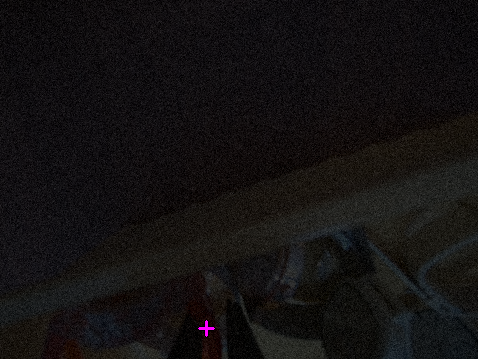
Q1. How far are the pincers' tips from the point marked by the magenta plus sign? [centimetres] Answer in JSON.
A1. {"estimate_cm": 1.4}

